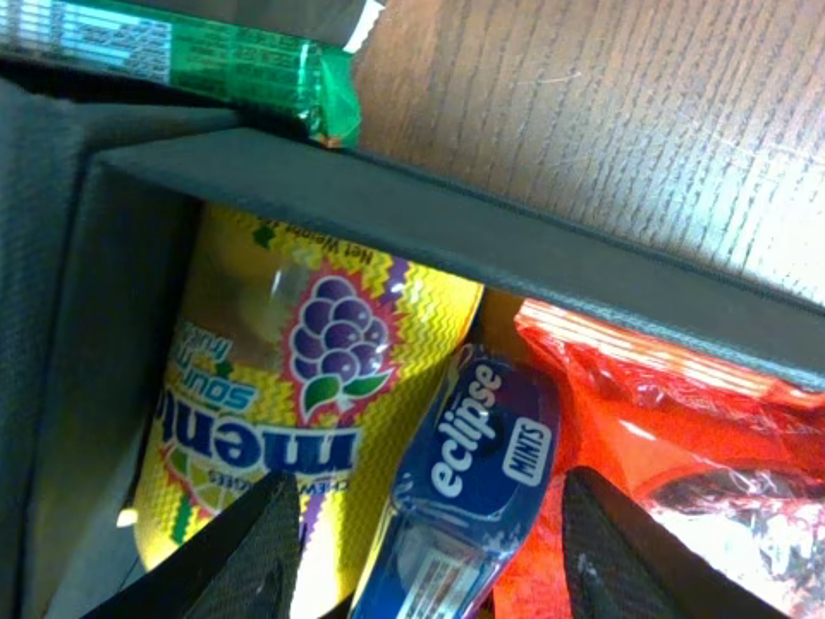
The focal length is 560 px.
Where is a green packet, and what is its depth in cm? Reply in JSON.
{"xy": [279, 74], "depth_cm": 11.6}
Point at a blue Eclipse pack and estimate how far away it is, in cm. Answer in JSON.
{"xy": [473, 473], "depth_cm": 8.9}
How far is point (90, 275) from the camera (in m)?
0.072
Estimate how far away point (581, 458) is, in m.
0.104
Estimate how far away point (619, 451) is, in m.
0.105
